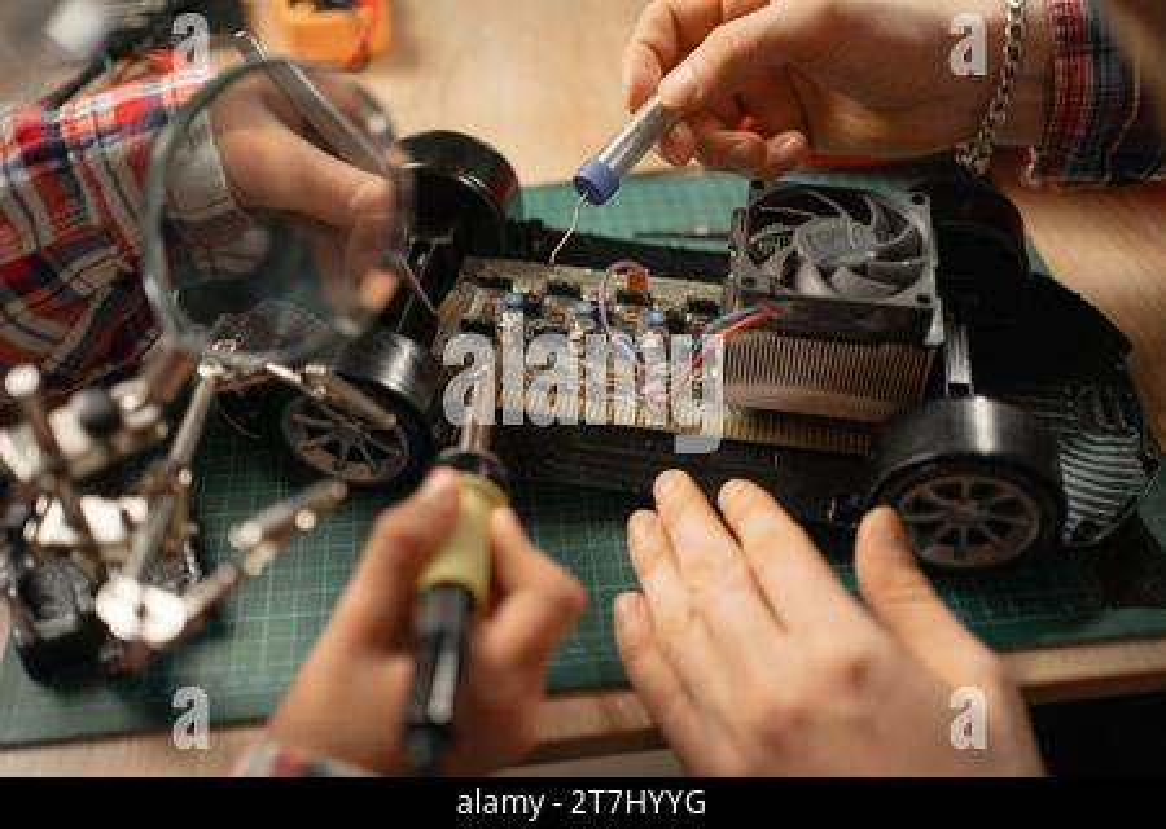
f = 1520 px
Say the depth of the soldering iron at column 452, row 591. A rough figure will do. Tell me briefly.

Somewhere near 18 inches.

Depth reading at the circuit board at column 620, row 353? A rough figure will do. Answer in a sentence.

The depth is 25 inches.

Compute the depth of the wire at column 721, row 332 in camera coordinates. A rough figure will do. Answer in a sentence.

I'd say 24 inches.

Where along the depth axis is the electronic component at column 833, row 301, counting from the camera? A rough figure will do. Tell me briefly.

Close to 23 inches.

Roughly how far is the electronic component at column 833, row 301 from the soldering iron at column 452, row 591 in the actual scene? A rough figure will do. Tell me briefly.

8 inches or so.

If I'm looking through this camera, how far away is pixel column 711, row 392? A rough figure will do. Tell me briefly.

About 25 inches.

